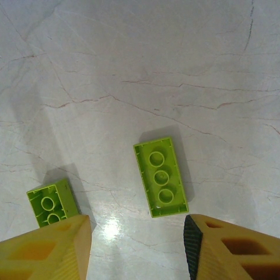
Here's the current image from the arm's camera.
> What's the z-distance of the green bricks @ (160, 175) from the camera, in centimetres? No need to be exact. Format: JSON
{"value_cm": 19}
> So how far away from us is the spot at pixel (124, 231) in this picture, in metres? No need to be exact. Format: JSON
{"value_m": 0.21}
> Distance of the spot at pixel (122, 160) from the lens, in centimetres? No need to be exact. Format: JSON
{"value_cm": 21}
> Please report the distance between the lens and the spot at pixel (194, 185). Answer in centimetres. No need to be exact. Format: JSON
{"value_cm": 20}
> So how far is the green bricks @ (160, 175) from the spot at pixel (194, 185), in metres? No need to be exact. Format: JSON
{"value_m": 0.03}
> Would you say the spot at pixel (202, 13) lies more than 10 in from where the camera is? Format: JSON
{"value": false}
